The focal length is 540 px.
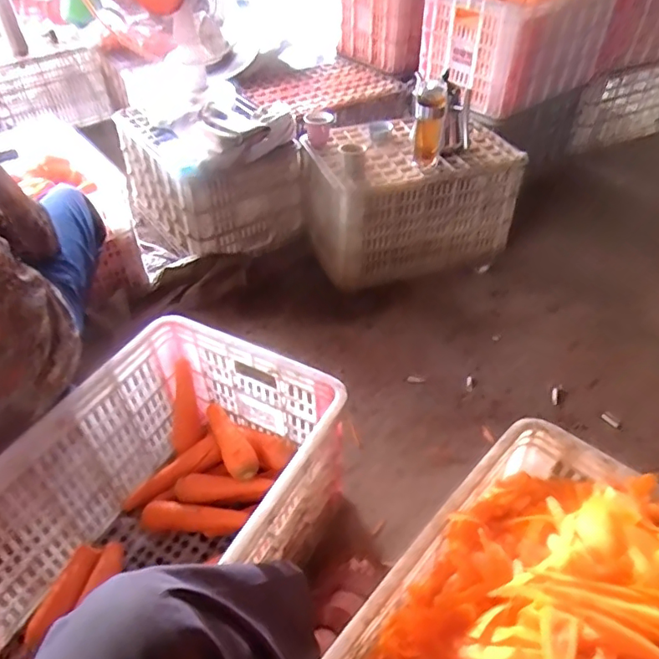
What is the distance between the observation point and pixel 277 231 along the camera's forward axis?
4.984 ft

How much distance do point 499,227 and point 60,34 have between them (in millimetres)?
1885

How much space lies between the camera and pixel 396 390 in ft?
3.786

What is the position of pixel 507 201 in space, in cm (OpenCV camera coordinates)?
(46.6, -33.4, 141.6)

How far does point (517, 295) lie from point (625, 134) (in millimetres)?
1183

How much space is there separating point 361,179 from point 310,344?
1.351 ft

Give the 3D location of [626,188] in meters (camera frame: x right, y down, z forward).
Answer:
(1.016, -0.481, 1.845)

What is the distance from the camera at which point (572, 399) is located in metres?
1.144

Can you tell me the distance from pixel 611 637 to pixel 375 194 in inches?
39.37

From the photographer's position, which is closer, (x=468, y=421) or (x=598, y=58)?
(x=468, y=421)

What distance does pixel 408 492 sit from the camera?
990 millimetres

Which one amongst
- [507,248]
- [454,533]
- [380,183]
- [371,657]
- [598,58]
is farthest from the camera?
[598,58]

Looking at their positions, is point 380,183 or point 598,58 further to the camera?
point 598,58

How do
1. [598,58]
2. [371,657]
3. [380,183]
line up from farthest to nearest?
[598,58]
[380,183]
[371,657]

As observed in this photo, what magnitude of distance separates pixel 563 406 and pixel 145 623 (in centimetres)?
97.6

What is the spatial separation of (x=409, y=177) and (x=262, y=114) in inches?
17.39

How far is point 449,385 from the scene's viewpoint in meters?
1.159

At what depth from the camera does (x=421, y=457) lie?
1.044 m

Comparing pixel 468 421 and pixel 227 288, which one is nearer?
pixel 468 421

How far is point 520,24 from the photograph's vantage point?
1.412 metres

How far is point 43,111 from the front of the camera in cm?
220.5

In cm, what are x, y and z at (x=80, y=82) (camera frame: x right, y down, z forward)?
(-95.9, -95.2, 208.1)

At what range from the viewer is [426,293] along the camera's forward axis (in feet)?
4.657
